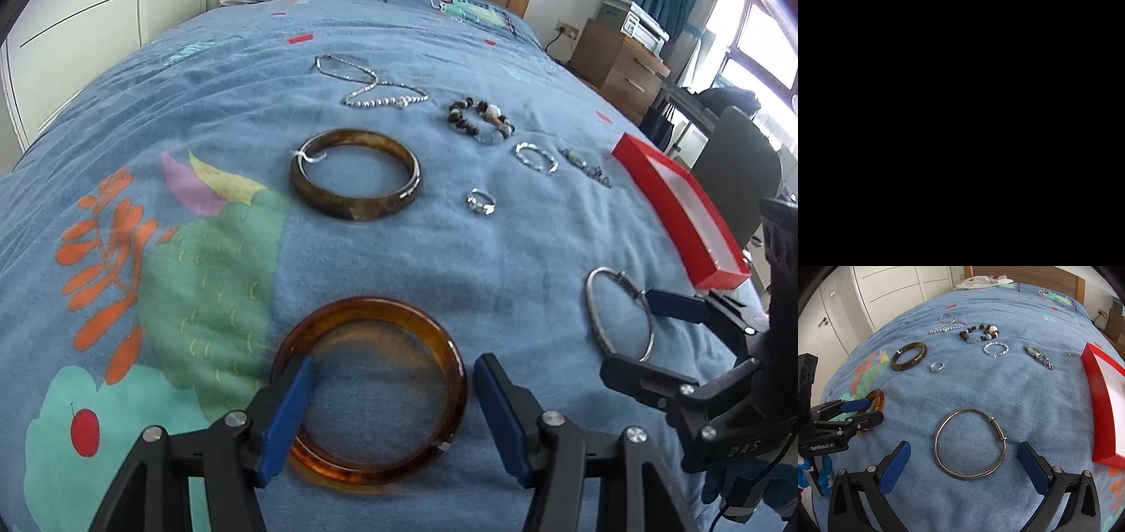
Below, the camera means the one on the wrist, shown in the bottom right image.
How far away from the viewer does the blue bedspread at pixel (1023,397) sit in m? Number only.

0.125

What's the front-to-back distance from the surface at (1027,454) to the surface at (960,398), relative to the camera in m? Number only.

0.055

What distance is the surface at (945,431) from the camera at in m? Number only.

0.124

